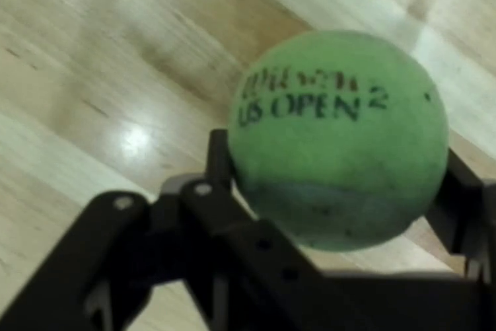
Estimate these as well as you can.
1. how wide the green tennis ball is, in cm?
About 5.9 cm
